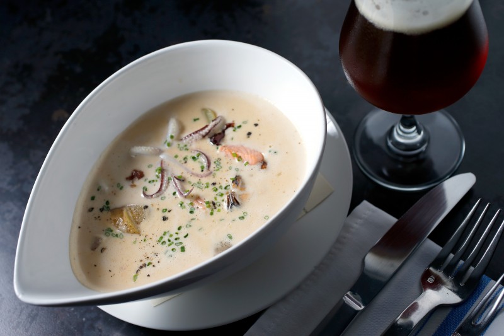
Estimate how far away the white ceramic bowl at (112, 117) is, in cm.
58.1
